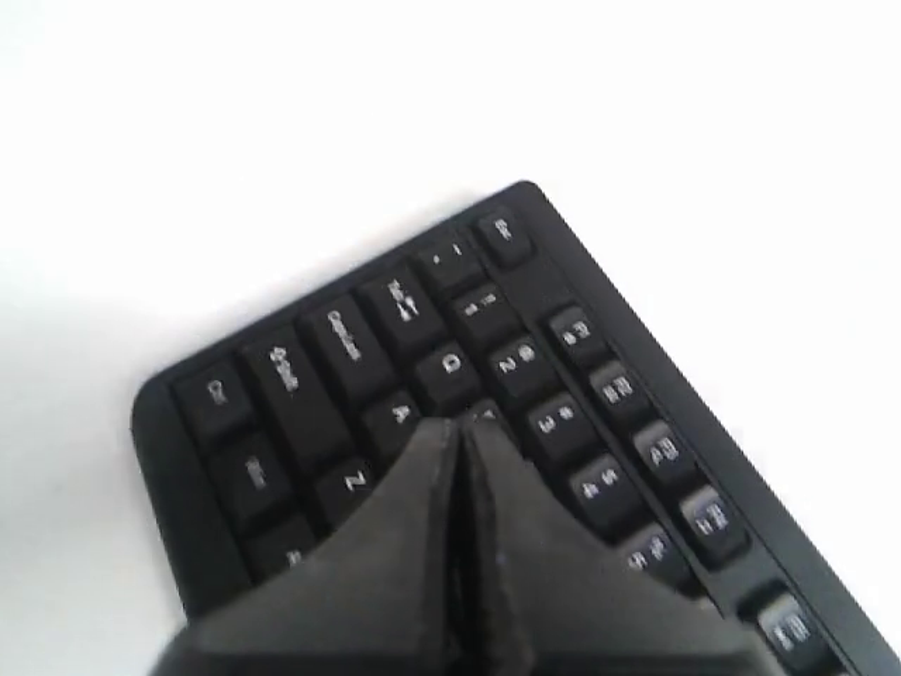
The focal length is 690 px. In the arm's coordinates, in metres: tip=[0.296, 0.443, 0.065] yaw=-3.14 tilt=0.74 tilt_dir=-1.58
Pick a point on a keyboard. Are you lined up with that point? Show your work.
Keyboard: at (489, 317)
Going straight down, the gripper lands at: (446, 537)
Gap right in the image ≈ 0.011 m
Gap up in the image ≈ 0.058 m
Image right, in the arm's axes = (cos(yaw), sin(yaw)) = (cos(-3.14), sin(-3.14)) = (-1.000, -0.002)
Image up, in the arm's axes = (-sin(yaw), cos(yaw)) = (0.002, -1.000)
Move = gap right × image right + gap up × image up = 0.011 × (-1.000, -0.002) + 0.058 × (0.002, -1.000) = (-0.011, -0.058) m
Goal = tip + move = (0.296, 0.443) + (-0.011, -0.058) = (0.285, 0.385) m
Distance to move = √((-0.011)² + (-0.058)²) = 0.059 m
Lined up (within 0.02 m)? 0.059 ≥ 0.02, so no
